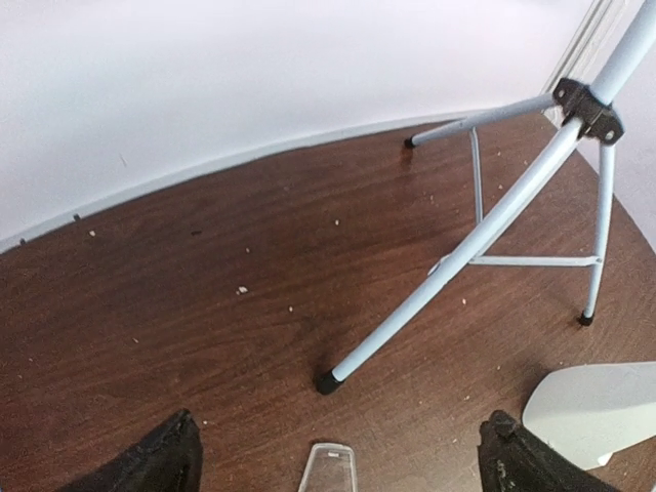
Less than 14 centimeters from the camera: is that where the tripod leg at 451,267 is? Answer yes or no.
no
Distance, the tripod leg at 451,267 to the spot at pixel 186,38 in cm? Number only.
34.2
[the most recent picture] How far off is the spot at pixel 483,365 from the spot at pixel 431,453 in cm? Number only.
11.5
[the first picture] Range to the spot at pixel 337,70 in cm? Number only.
42.1
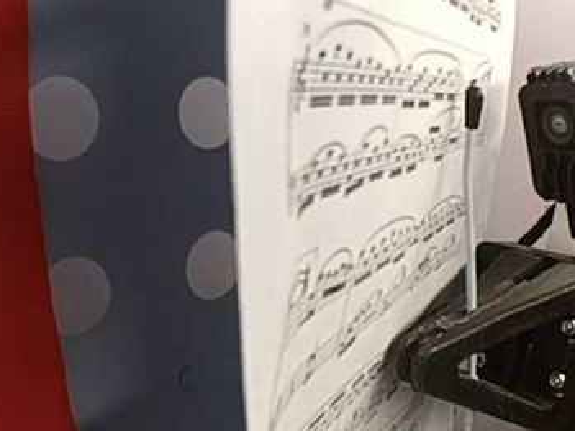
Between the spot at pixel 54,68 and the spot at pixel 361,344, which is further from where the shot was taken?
spot at pixel 361,344
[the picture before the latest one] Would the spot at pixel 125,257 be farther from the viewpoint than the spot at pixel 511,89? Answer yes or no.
no
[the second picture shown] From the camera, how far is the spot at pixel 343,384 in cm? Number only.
14.8
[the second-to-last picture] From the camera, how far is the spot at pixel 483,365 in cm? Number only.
35.0
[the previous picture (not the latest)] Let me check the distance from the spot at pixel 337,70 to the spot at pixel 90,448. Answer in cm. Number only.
53.3
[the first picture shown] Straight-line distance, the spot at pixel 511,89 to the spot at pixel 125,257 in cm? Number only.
77.3
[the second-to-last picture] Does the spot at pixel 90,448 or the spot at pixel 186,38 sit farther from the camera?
spot at pixel 186,38
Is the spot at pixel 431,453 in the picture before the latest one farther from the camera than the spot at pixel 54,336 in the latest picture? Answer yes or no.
yes
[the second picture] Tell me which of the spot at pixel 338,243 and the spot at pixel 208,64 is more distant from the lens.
spot at pixel 208,64
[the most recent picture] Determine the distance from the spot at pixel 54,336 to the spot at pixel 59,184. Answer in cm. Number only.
3.7
